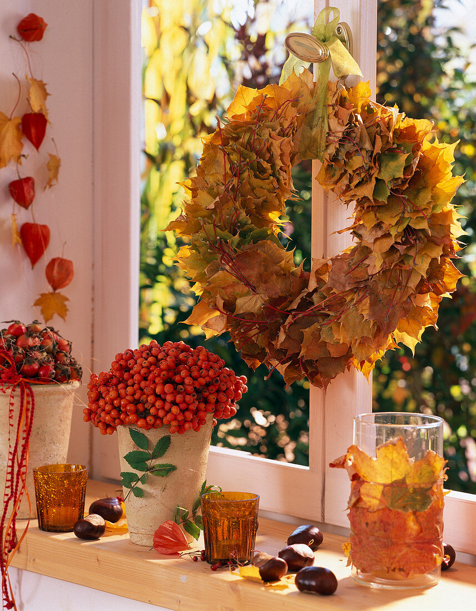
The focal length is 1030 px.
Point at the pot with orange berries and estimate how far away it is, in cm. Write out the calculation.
Position in the image: (163, 426)
Opposite edges: (148, 545), (170, 342)
Size in the image = √((170 - 148)² + (545 - 342)²) = 204 px
Physical size ≈ 21.5 cm
Depth = focal length × physical size / size in the image = 1030 × 21.5 / 204 = 108.6 cm
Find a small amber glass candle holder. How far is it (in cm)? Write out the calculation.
Position in the image: (230, 525)
Opposite edges: (227, 561), (231, 492)
Size in the image = √((231 - 227)² + (561 - 492)²) = 69 px
Physical size ≈ 6.9 cm
Depth = focal length × physical size / size in the image = 1030 × 6.9 / 69 = 103.0 cm
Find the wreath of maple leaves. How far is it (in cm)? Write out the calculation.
Position in the image: (345, 280)
Opposite edges: (301, 378), (335, 85)
Size in the image = √((335 - 301)² + (378 - 85)²) = 295 px
Physical size ≈ 30.8 cm
Depth = focal length × physical size / size in the image = 1030 × 30.8 / 295 = 107.5 cm
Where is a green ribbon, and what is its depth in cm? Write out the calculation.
Position in the image: (322, 78)
Opposite edges: (312, 158), (331, 6)
Size in the image = √((331 - 312)² + (158 - 6)²) = 153 px
Physical size ≈ 16.0 cm
Depth = focal length × physical size / size in the image = 1030 × 16.0 / 153 = 107.7 cm
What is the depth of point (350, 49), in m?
1.120
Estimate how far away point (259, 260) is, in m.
1.079
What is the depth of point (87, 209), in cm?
139.7
